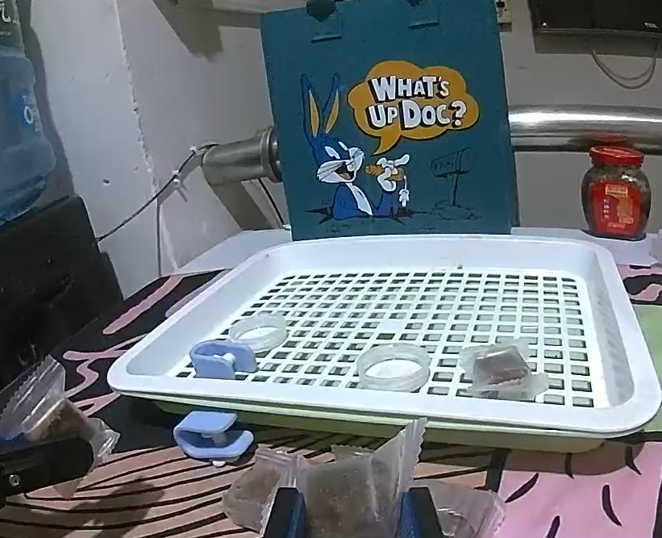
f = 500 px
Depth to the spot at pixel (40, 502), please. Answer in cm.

23.1 centimetres

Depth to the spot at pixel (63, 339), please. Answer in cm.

55.9 centimetres

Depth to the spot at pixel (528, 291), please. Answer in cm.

36.2 centimetres

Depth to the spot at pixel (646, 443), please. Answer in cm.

19.7 centimetres

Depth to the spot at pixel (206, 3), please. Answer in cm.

71.3 centimetres

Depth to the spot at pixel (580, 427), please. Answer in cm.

17.5 centimetres

